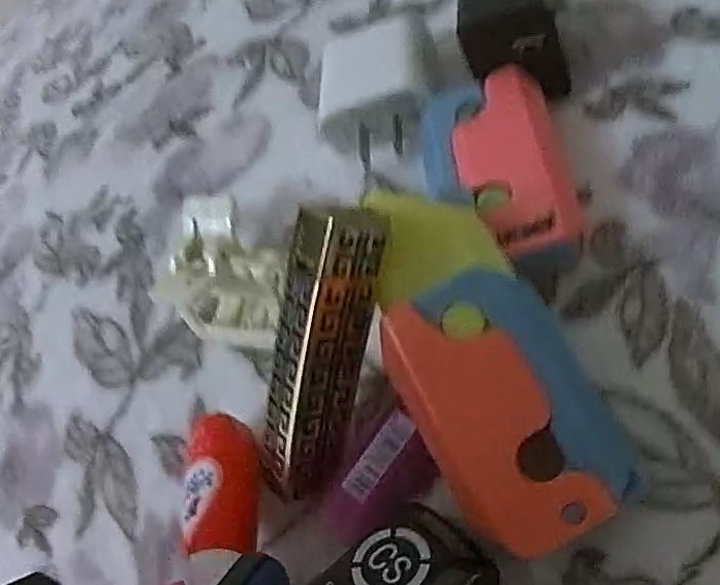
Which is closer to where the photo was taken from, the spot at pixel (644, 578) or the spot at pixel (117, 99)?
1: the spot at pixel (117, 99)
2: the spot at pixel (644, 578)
2
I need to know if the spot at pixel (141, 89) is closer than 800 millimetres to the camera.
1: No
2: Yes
2
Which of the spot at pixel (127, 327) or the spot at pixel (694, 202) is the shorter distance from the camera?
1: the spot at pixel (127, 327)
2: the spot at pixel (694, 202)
2
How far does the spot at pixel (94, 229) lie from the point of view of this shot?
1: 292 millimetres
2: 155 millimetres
1
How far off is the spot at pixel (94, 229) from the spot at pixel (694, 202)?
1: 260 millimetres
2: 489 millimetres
1
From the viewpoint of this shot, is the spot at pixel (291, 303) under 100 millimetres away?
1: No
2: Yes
1
